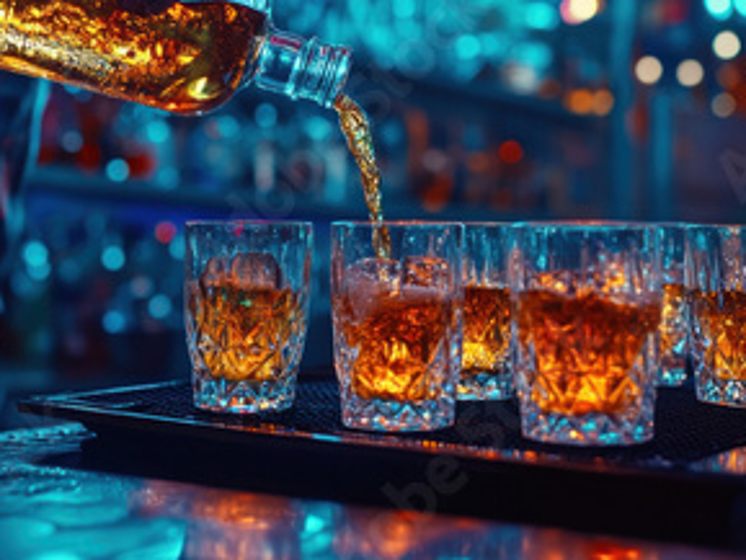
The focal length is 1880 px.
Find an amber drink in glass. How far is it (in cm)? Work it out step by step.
Location: (587, 331)
Edge pixels: (582, 225), (592, 442)
Size in pixels = √((592 - 582)² + (442 - 225)²) = 217 px
Actual size ≈ 9.9 cm
Depth = focal length · actual size / size in pixels = 1880 · 9.9 / 217 = 85.8 cm
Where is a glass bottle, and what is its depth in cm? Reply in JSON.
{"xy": [117, 45], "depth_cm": 99.0}
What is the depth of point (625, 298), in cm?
86.3
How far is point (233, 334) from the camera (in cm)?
96.0
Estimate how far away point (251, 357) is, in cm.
95.6
